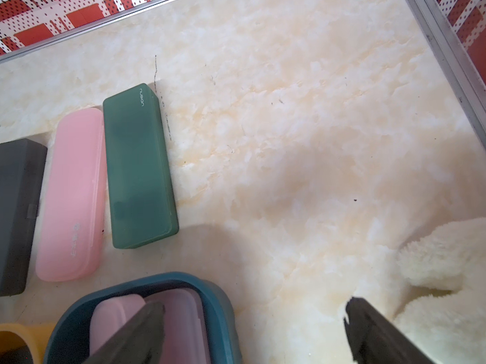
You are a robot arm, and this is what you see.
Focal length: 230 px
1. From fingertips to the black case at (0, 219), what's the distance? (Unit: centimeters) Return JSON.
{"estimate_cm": 39.7}
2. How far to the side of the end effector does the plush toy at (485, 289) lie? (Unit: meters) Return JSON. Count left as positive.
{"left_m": -0.144}
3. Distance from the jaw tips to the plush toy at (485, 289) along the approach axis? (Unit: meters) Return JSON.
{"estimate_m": 0.042}
